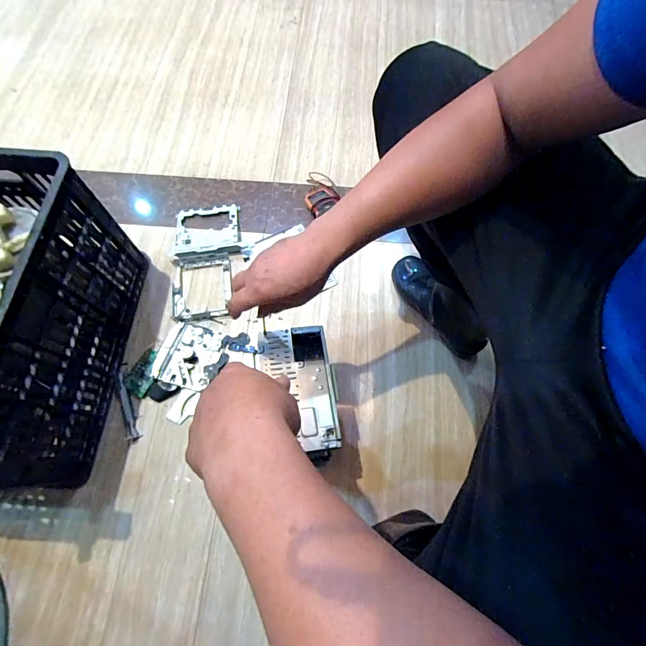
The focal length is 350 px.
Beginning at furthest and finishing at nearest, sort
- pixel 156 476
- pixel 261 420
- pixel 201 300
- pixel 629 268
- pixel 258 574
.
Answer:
pixel 201 300
pixel 156 476
pixel 629 268
pixel 261 420
pixel 258 574

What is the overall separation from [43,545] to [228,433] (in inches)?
26.76

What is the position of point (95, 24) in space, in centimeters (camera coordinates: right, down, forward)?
(-71.8, -94.3, 111.4)

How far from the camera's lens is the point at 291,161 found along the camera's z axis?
2.963 ft

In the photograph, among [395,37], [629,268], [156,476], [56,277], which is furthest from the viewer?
[395,37]

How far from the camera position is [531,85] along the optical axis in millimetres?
291

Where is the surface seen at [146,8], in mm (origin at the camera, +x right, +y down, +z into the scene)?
(-554, -988, 1108)

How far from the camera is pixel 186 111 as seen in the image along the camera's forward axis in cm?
97.4

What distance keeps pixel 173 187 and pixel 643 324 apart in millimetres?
928

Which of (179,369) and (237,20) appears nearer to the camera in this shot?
(179,369)

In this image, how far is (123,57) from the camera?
3.372ft

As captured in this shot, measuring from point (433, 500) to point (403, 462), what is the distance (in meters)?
0.078

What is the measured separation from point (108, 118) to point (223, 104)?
1.024 feet

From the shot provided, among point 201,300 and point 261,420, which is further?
point 201,300

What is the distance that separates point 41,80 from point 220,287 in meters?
0.879

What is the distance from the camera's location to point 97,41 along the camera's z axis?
1.077 metres

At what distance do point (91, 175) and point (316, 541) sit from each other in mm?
1064

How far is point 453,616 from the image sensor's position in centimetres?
14.5

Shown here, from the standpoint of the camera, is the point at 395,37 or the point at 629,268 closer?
the point at 629,268

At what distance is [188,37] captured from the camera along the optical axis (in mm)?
1114

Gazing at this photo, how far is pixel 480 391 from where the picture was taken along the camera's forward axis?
0.684 m

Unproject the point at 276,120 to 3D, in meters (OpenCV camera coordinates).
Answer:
(-0.127, -0.549, 0.954)

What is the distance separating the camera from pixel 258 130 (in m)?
0.947
